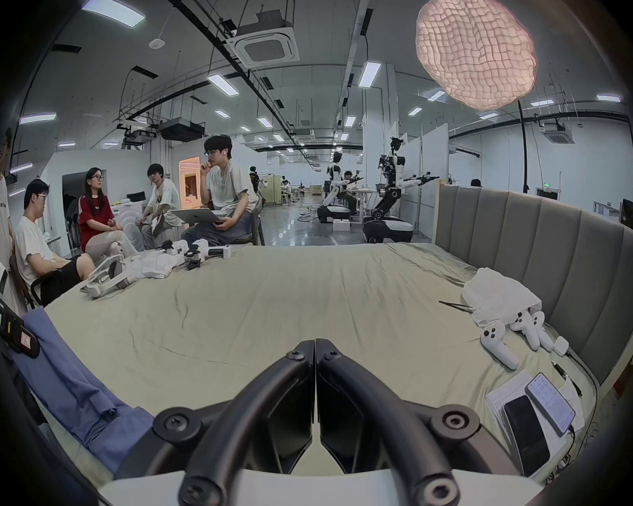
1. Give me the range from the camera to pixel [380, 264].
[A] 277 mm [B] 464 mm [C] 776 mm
C
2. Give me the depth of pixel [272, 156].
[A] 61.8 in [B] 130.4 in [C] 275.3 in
C
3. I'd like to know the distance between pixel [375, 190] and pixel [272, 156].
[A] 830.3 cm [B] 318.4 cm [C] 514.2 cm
C
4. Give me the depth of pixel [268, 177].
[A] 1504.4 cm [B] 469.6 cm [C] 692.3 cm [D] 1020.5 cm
C
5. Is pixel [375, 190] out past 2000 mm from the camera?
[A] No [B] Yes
B
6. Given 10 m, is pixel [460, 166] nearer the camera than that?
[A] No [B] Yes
B
